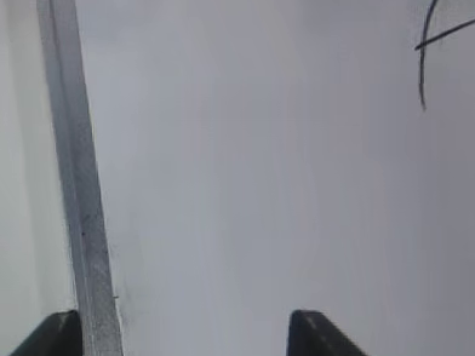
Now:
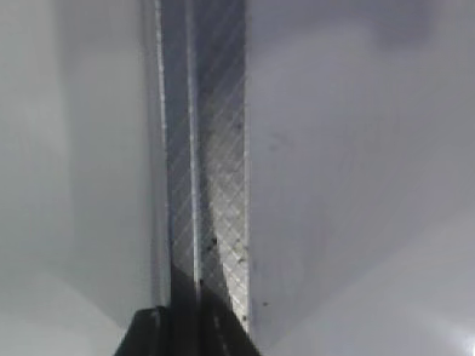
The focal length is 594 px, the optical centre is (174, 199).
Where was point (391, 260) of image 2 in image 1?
[170, 226]
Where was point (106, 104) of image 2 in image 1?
[42, 168]
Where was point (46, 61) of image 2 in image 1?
[18, 151]
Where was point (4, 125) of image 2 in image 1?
[0, 177]
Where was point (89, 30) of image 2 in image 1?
[35, 139]
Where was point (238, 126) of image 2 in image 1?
[92, 167]
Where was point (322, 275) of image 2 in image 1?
[138, 233]
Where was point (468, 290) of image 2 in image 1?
[210, 240]
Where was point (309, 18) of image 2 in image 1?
[116, 126]
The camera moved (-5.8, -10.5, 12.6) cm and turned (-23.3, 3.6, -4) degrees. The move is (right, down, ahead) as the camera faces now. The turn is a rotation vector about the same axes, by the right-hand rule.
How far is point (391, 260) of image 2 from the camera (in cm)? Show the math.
Match in image 1: (170, 226)
Lens distortion: small
Without the rotation = (170, 226) rotated by (23.3, -3.6, 4) degrees = (137, -27)
Parallax in y = -27 − 260 = -287 px
Pixels from centre = -27 − 199 = -226 px
Depth = (focal length × move down − pixels from centre × move ahead) / parallax = (594 × (-10.5) − (-226) × 12.6) / (-287) = (-6237 − (-2847.6)) / (-287) = -3389.4 / (-287) = 11.8 cm
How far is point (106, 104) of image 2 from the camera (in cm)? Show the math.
Match in image 1: (42, 168)
Lens distortion: small
Without the rotation = (42, 168) rotated by (23.3, -3.6, 4) degrees = (-4, -110)
Parallax in y = -110 − 104 = -214 px
Pixels from centre = -110 − 199 = -309 px
Depth = (focal length × move down − pixels from centre × move ahead) / parallax = (594 × (-10.5) − (-309) × 12.6) / (-214) = (-6237 − (-3893.4)) / (-214) = -2343.6 / (-214) = 11.0 cm
